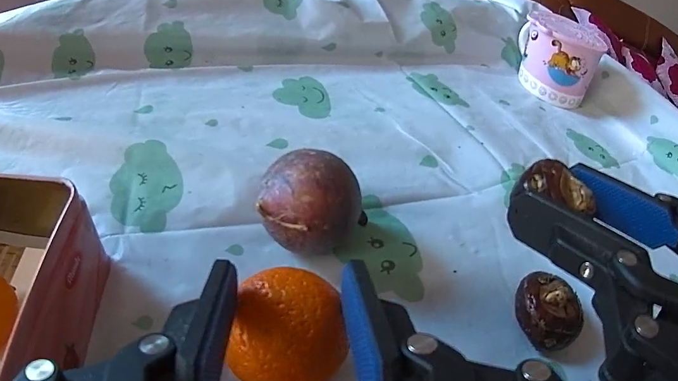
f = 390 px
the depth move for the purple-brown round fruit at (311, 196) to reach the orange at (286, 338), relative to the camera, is closer
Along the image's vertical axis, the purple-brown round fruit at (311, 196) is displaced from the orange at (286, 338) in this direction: up.
